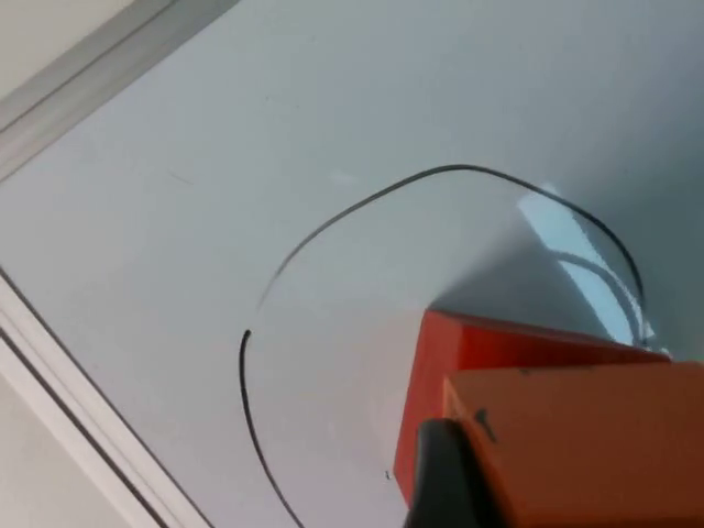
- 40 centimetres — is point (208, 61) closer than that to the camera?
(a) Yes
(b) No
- a
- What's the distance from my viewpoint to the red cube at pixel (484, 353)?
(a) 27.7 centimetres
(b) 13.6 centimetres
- b
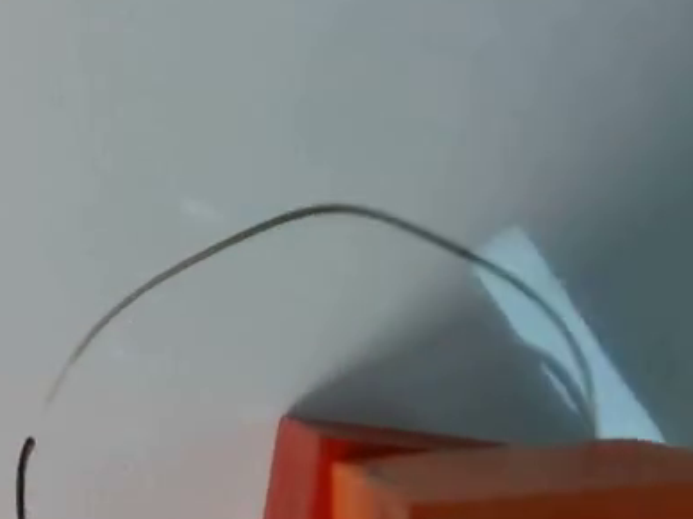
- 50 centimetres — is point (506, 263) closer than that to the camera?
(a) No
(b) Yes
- b
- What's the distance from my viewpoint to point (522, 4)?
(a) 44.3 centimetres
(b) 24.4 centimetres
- b
